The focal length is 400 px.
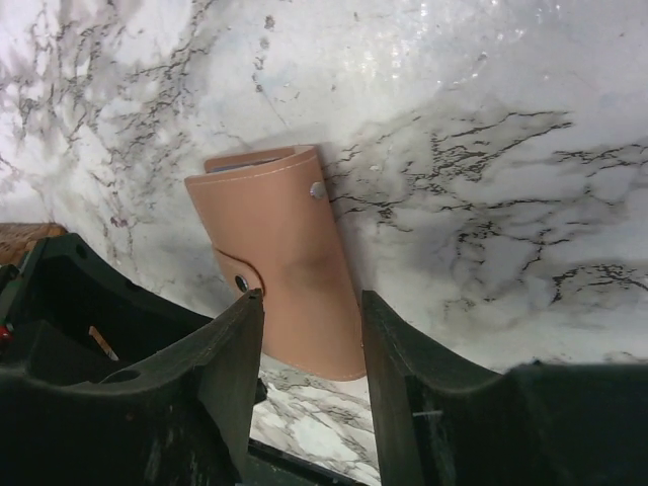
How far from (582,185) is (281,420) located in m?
0.254

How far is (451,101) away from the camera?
12.0cm

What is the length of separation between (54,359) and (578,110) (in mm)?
191

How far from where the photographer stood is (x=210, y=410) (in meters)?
0.083

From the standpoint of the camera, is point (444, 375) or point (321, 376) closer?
point (444, 375)

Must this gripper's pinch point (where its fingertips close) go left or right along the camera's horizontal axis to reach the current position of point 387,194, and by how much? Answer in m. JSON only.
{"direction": "right", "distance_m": 0.028}

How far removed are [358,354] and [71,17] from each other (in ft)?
0.751

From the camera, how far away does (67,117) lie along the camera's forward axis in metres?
0.262

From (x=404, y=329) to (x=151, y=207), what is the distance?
8.14 inches

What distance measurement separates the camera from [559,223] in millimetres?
119

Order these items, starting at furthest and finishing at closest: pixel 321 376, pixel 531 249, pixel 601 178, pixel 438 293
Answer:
pixel 321 376 > pixel 438 293 > pixel 531 249 > pixel 601 178

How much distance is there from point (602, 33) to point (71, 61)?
0.259 metres

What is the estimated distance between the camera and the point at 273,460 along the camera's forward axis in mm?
340

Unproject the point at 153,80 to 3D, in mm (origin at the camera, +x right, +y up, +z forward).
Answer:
(-86, 82, 194)

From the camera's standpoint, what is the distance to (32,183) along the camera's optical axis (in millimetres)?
353

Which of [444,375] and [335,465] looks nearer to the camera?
[444,375]

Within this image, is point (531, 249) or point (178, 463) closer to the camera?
point (178, 463)

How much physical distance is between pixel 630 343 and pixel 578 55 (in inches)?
3.50

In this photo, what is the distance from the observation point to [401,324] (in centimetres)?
10.5

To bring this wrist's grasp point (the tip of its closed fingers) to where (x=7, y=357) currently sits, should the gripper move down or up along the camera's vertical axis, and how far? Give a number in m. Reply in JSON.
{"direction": "down", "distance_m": 0.020}

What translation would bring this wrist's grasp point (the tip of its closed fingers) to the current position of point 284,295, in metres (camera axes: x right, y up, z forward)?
(-0.013, -0.002, 0.026)

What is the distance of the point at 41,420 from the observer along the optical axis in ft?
0.131

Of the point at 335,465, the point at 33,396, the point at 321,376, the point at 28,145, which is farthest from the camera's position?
the point at 28,145

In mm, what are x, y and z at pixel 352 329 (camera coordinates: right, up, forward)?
(12, -38, 179)

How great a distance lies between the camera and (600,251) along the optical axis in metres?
0.116

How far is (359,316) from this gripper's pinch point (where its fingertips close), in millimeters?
41

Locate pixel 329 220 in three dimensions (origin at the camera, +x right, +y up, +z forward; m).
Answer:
(0.001, 0.010, 0.161)
